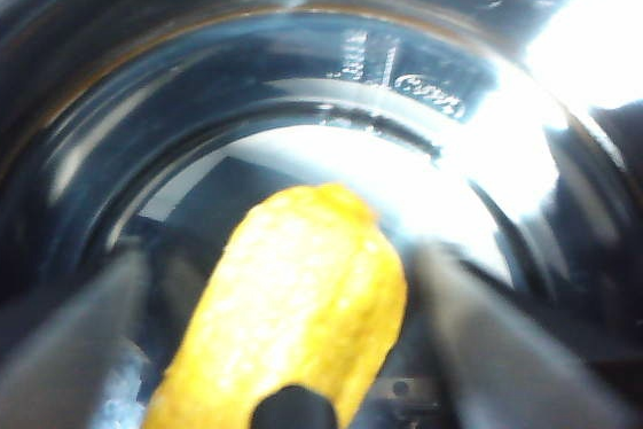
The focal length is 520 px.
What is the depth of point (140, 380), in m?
0.124
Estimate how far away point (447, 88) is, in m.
0.126
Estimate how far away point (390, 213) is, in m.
0.136
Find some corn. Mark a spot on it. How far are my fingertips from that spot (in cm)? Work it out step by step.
Where the fingertips would meet: at (284, 251), depth ≈ 13.4 cm
Corn: at (303, 303), depth ≈ 9.5 cm
Ahead = object depth − fingertip depth = 9.5 − 13.4 = -3.9 cm
Right of the fingertips ≈ 0.3 cm
Down from the fingertips ≈ 0.2 cm
Straight-line distance = √(ahead² + right² + down²) = √((-3.9)² + 0.3² + 0.2²) = 3.9 cm
